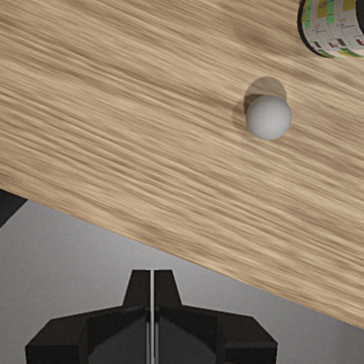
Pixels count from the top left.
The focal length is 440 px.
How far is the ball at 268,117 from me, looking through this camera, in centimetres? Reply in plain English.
Roughly 37.3 cm.
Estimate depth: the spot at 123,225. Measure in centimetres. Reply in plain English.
The depth is 43.7 cm.
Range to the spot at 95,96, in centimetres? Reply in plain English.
I'd estimate 40.1 cm.
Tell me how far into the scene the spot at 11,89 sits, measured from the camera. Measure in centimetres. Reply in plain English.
The depth is 39.7 cm.
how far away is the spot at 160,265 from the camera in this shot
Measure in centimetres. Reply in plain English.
It's 121.6 cm away.
